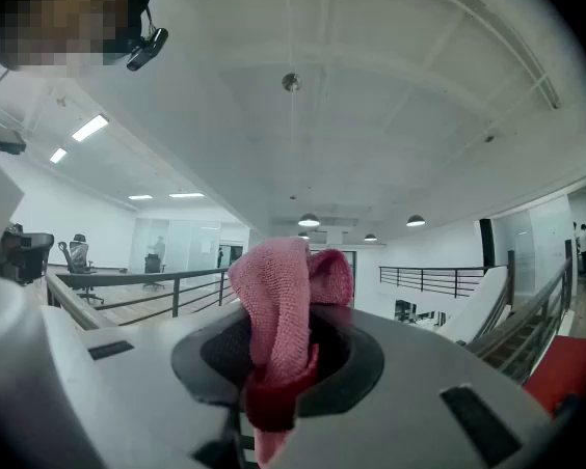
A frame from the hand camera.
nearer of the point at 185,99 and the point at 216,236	the point at 185,99
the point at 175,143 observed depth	1.21 meters
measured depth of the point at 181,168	1.51 meters
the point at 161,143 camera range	1.04 meters
